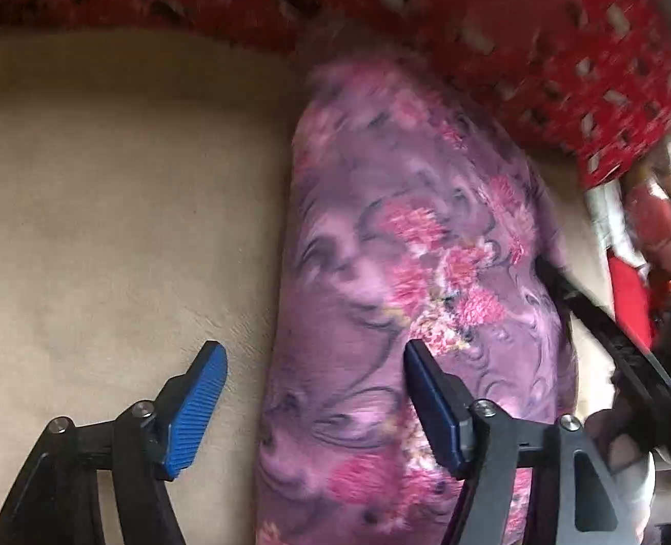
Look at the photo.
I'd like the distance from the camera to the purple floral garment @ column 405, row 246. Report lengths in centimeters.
Estimated at 12.0 centimeters.

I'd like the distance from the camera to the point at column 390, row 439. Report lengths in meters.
Close to 0.098 meters.

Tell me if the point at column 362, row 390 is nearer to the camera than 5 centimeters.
no

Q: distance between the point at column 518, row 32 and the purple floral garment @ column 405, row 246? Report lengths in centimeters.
Close to 25.0 centimeters.

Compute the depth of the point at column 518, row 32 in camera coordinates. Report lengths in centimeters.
It's roughly 18.1 centimeters from the lens.

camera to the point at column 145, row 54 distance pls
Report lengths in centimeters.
Looks like 14.9 centimeters.

